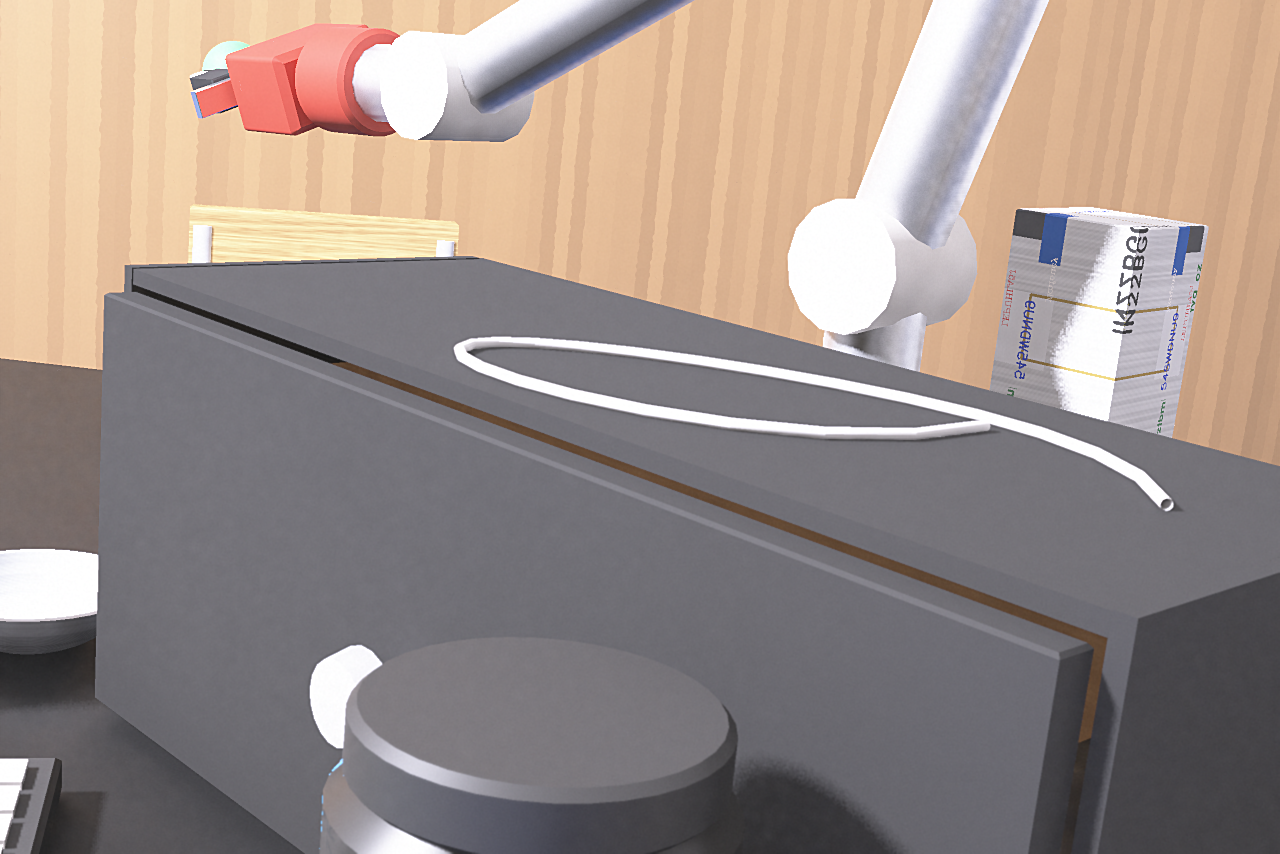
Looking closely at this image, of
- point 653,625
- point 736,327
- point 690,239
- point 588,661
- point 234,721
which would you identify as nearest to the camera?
point 588,661

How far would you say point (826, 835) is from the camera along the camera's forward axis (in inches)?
14.14

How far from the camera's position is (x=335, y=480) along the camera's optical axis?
48.4cm

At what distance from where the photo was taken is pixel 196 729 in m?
0.559

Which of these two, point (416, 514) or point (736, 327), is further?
point (736, 327)

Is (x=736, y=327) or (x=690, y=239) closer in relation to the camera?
(x=736, y=327)

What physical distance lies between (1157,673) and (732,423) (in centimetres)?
14.0

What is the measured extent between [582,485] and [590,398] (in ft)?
0.144

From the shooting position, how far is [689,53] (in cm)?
368.1

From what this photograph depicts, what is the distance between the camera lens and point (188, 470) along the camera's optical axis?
0.547 meters

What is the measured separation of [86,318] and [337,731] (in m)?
3.261

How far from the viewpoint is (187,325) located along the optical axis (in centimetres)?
53.9

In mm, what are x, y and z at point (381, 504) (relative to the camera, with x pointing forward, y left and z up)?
(469, 72, -22)

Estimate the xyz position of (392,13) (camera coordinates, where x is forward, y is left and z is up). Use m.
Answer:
(3.506, 0.517, 0.864)

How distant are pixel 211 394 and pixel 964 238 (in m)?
0.392

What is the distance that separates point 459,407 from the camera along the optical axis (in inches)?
27.02

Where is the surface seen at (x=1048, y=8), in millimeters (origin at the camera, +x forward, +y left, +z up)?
(3859, -939, 962)

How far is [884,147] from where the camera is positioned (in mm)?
755

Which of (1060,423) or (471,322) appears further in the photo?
(471,322)

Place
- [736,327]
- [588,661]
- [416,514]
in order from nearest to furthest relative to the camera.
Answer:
[588,661] < [416,514] < [736,327]

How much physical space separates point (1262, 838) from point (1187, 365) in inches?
157.57

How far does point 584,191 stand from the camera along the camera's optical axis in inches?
145.65

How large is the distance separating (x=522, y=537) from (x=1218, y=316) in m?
4.033
